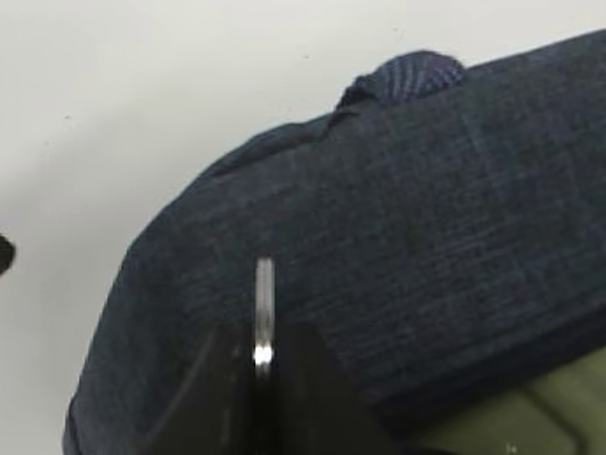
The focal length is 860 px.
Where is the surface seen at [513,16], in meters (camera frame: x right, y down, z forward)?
(0.118, -0.118, 0.490)

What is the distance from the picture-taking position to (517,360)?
15.3 cm

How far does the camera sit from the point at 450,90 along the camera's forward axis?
0.154 metres

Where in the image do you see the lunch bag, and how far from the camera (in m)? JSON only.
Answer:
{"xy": [531, 194], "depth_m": 0.155}

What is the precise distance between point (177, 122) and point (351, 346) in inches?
10.57

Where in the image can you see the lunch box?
(569, 415)

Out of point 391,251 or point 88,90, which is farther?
point 88,90

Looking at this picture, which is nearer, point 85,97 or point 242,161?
point 242,161

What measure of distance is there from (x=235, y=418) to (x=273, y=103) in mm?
336

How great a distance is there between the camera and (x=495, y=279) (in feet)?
0.498

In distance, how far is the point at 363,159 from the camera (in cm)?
15.1

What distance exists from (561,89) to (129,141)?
0.848ft

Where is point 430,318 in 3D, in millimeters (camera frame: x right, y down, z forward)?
(22, 16, 149)

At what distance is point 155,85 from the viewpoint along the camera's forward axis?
0.408 m

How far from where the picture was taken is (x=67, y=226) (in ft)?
1.155

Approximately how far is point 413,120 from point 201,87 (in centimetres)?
27.5

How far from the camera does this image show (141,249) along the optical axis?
0.520 feet

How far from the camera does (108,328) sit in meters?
0.169
